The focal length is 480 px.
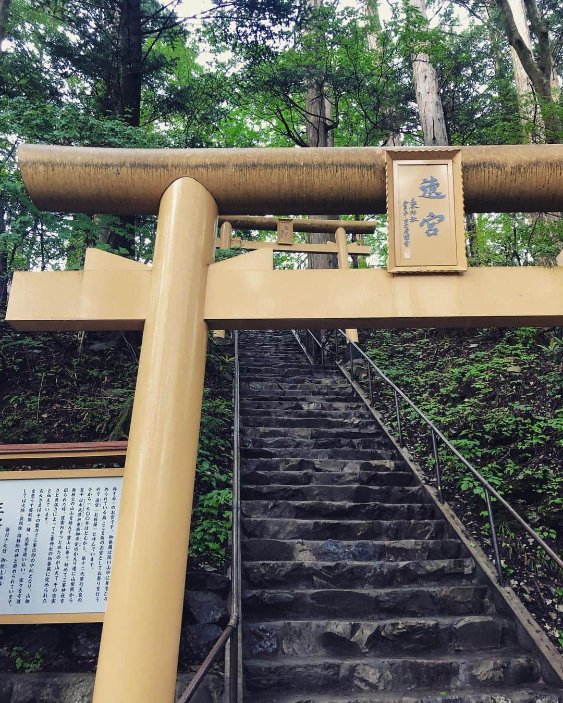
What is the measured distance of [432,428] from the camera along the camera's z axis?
5328 millimetres

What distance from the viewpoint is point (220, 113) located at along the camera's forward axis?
27.8ft

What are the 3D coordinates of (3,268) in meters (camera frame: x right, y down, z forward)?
(-3.90, -1.16, 6.72)

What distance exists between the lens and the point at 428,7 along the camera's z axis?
12.0 meters

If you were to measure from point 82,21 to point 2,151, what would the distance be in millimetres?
2976

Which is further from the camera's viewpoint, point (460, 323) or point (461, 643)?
point (461, 643)

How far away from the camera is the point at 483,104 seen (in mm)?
11633

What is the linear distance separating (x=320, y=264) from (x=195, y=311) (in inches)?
351

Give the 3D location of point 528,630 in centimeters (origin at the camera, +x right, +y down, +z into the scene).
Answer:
(184, 207, 356)

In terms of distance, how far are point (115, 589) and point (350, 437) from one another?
4.29 meters

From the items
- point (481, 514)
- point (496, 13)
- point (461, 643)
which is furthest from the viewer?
point (496, 13)

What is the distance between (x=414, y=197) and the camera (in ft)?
10.3

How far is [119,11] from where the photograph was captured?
292 inches

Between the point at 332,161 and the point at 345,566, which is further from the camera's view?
the point at 345,566

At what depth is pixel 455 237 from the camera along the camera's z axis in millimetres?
3080

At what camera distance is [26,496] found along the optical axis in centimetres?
348

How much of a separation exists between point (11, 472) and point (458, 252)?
11.4 ft

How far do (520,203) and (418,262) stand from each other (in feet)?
3.06

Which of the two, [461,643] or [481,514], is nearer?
[461,643]

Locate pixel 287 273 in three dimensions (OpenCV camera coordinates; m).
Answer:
(0.04, -0.49, 2.99)

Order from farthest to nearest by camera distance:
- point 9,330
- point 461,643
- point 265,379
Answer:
point 265,379, point 9,330, point 461,643

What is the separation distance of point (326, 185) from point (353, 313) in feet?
3.04

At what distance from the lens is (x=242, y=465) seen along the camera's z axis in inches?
214
